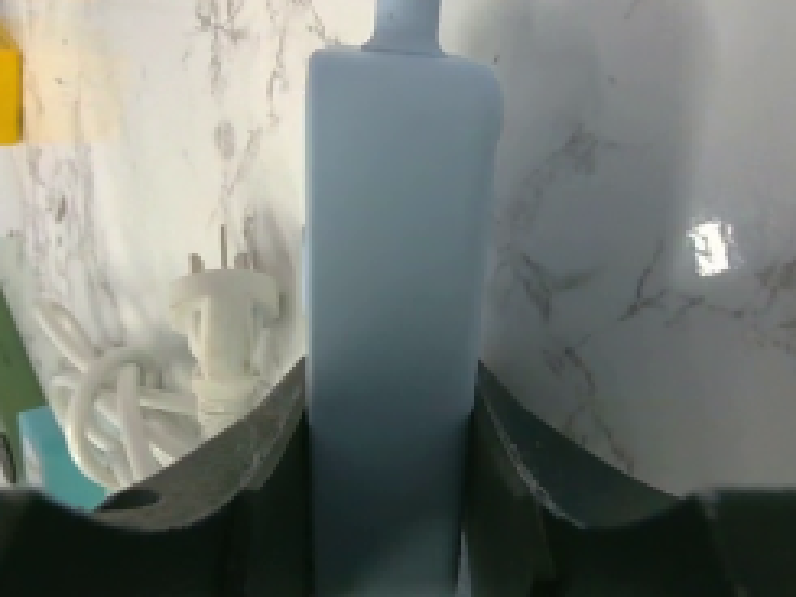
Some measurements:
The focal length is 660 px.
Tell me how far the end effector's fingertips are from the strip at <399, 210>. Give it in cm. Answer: ~6.3 cm
